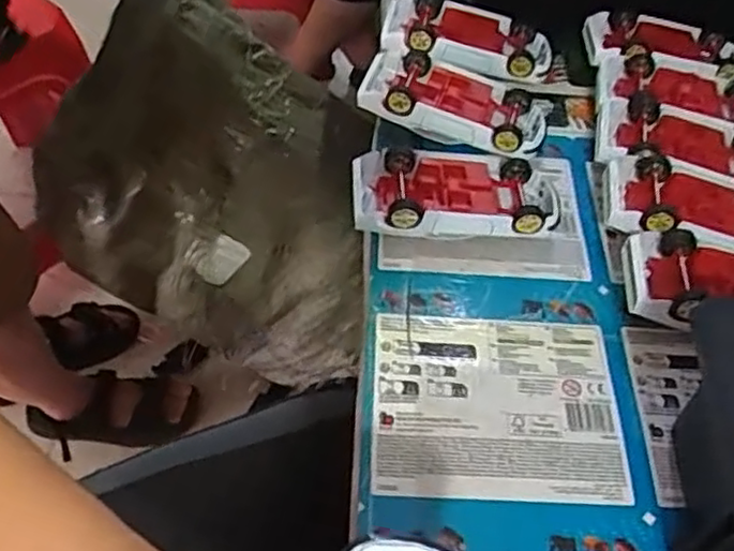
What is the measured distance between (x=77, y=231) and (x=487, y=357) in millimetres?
747

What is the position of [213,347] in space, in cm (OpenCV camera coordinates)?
(-24.3, 11.5, 115.5)

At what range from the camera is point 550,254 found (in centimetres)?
45.5

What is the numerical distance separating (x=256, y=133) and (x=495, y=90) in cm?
35.6

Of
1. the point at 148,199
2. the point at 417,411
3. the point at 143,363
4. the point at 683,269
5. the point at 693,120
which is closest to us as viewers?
the point at 417,411

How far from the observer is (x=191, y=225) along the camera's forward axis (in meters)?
0.95

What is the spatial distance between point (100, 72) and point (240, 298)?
1.246 feet

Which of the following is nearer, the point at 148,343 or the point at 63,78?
the point at 63,78

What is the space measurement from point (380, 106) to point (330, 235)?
0.39 m

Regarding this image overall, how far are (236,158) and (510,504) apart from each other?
57.5 cm

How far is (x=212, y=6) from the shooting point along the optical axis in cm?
75.8

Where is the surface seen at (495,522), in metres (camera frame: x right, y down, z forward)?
(0.063, 0.122, 0.354)

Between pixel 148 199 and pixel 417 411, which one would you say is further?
pixel 148 199

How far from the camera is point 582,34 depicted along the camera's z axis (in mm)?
609

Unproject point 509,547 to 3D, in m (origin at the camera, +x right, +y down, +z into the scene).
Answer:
(0.069, 0.131, 0.346)

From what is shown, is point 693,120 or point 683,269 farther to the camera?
point 693,120

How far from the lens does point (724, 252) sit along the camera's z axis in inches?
16.94

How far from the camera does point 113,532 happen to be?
280mm

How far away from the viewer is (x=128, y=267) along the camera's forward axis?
1.05m

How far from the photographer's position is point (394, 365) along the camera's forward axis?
15.93 inches

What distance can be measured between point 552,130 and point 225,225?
51.5 centimetres

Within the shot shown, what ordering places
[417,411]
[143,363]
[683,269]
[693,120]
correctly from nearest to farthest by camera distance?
[417,411]
[683,269]
[693,120]
[143,363]

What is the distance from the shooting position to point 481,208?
0.44m
